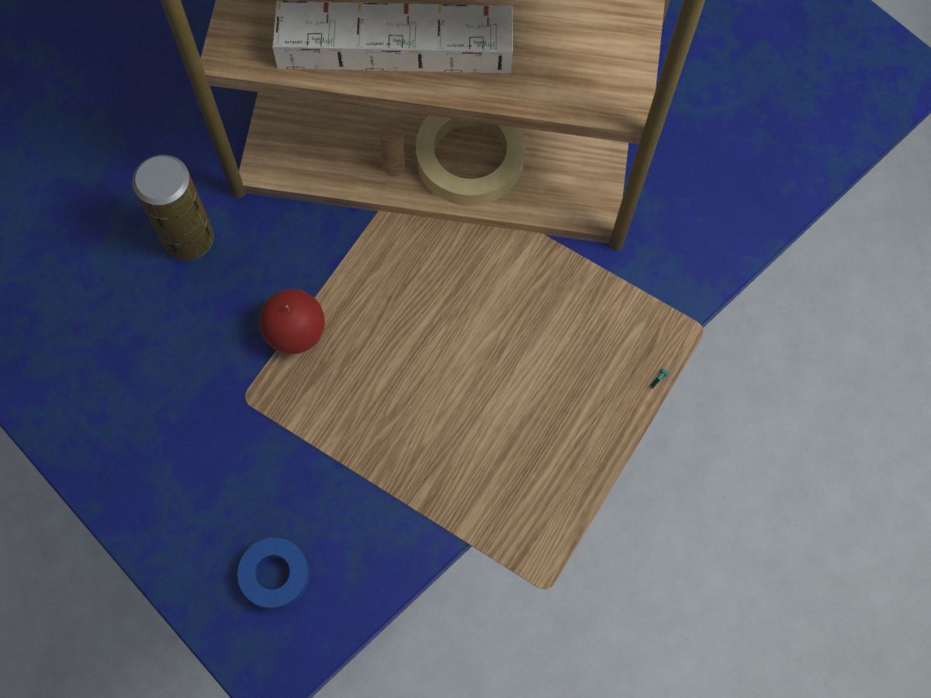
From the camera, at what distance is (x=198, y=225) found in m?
1.159

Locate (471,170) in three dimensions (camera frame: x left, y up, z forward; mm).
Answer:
(-6, 188, 1236)

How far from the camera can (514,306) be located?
119.9cm

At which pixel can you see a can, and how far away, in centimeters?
(173, 206), 110.0 centimeters

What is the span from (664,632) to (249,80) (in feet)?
3.646

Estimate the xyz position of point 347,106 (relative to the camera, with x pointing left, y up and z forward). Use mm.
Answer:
(126, 260, 1259)

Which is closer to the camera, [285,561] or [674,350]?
[285,561]

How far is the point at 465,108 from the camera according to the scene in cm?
102.5

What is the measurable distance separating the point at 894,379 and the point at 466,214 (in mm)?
1009

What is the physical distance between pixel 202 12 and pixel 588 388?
609mm

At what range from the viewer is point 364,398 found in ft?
3.816

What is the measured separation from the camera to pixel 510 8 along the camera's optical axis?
102.0 cm

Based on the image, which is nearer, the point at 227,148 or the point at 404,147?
the point at 227,148

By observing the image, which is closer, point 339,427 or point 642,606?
point 339,427

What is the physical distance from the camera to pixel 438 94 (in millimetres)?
1029

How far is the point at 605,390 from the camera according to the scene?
1170 mm

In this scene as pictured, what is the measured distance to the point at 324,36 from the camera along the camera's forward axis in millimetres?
1007

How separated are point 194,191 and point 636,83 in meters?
0.427
